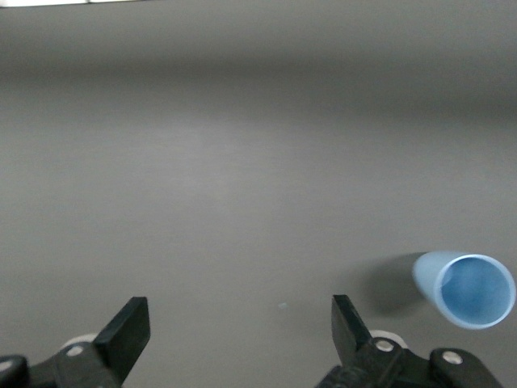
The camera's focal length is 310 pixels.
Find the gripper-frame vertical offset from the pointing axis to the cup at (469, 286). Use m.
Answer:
down 0.073 m
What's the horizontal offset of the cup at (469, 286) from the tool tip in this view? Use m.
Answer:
right 0.279 m
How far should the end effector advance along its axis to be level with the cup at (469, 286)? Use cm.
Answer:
roughly 23.0 cm
